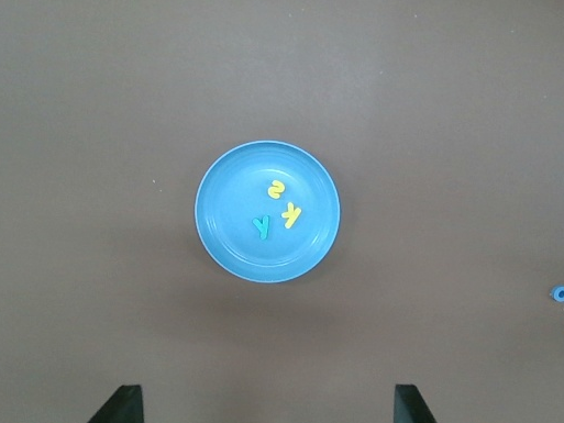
Query: The point at (234, 149) and the point at (549, 311): distance?
a: 29.5 centimetres
b: 53.6 centimetres
Result: b
Query: camera to the point at (395, 141) distance pls
a: 110.5 centimetres
b: 204.7 centimetres
c: 32.2 centimetres
d: 59.7 centimetres
Result: d
Query: Compute the depth of the point at (549, 311) in camera coordinates.
a: 98.7 centimetres
b: 63.6 centimetres
Result: b
Query: Report the depth value at the point at (154, 280).
a: 112.9 centimetres
b: 62.6 centimetres
Result: b
Query: please estimate depth for the point at (234, 149)
a: 57.4 centimetres
b: 28.3 centimetres
Result: a
